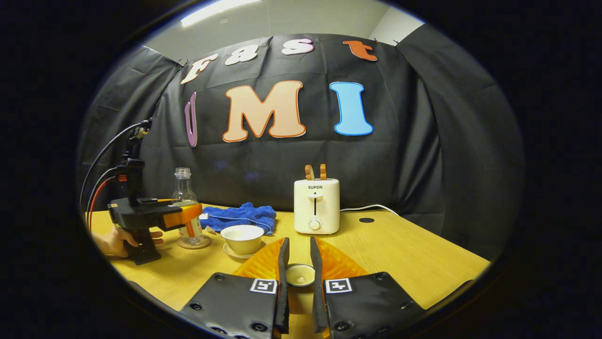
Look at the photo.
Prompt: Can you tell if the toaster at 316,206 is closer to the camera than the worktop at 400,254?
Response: no

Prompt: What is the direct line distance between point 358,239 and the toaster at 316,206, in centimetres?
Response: Estimated: 15.4 centimetres.

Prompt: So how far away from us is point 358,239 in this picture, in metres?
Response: Roughly 0.339 metres from the viewpoint.

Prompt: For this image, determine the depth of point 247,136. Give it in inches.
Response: 24.1 inches, roughly.

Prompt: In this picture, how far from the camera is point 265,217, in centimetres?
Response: Depth: 44.9 centimetres.

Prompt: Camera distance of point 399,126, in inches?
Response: The depth is 21.0 inches.

